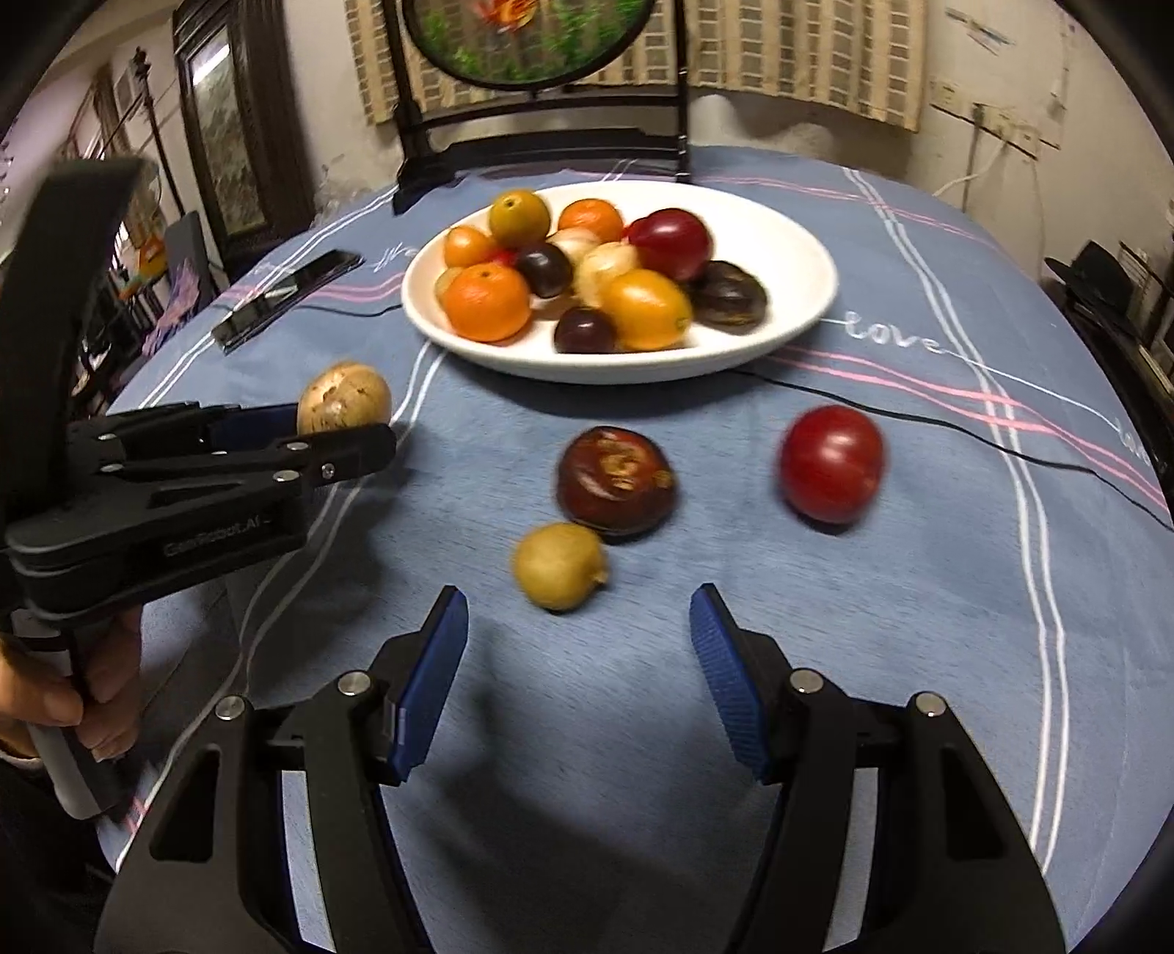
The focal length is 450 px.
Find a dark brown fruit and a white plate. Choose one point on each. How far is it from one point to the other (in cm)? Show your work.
Dark brown fruit: at (613, 478), depth ≈ 14.7 cm
White plate: at (760, 240), depth ≈ 25.7 cm
Offset in the image plane ≈ 19.5 cm
Depth offset = 25.7 - 14.7 = 11.0 cm
Distance = sqrt(offset in the image plane^2 + depth offset^2) = sqrt(19.5^2 + 11.0^2) = 22.4 cm
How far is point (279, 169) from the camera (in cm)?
96.8
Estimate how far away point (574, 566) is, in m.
0.127
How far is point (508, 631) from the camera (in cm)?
13.5
